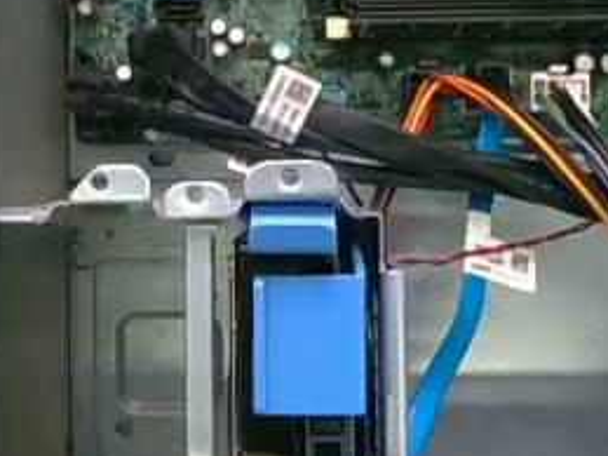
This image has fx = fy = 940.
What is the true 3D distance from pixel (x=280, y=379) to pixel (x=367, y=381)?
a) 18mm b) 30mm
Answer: a
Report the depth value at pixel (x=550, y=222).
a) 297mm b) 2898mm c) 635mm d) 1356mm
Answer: a
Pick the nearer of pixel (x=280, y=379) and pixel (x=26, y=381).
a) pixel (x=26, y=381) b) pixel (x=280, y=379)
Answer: b
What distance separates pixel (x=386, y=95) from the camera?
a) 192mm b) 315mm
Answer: b
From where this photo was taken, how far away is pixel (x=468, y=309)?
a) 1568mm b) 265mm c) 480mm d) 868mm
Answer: b
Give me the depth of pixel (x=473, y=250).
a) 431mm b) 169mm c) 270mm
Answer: c
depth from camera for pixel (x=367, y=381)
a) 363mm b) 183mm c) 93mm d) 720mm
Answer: b
